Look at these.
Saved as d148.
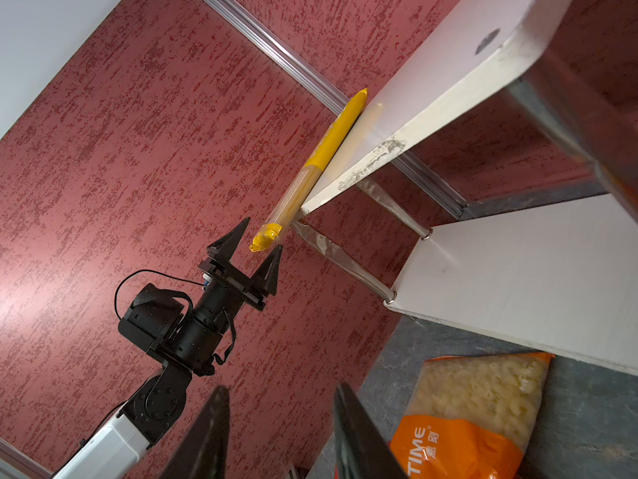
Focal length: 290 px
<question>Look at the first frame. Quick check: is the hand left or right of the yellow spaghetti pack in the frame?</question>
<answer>Left.</answer>
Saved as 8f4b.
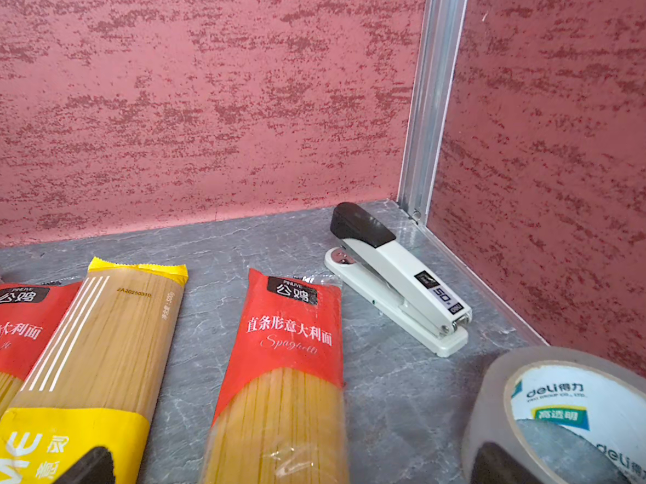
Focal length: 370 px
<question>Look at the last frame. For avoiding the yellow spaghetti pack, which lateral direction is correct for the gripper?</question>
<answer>Right.</answer>
